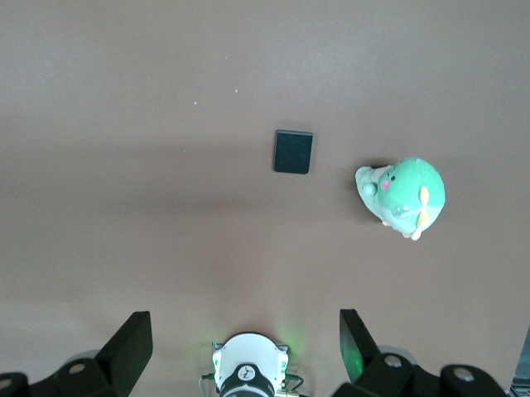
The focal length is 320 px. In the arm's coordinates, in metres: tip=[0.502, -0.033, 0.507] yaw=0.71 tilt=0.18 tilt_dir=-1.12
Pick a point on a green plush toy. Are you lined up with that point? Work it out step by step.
Green plush toy: at (404, 196)
Spot straight below the gripper: (270, 155)
Offset right in the picture: about 0.211 m
Offset up in the picture: about -0.037 m
Picture right, in the arm's axes = (cos(yaw), sin(yaw)) = (cos(0.71), sin(0.71)) = (0.758, 0.652)
Picture up, in the arm's axes = (-sin(yaw), cos(yaw)) = (-0.652, 0.758)
Move = offset right * picture right + offset up * picture up = 0.211 * (0.758, 0.652) + (-0.037) * (-0.652, 0.758) = (0.184, 0.110) m
Goal = tip + move = (0.502, -0.033) + (0.184, 0.110) = (0.686, 0.077) m
Distance to move = sqrt(0.184^2 + 0.110^2) = 0.214 m
Lined up (within 0.02 m)? 0.214 >= 0.02, so no
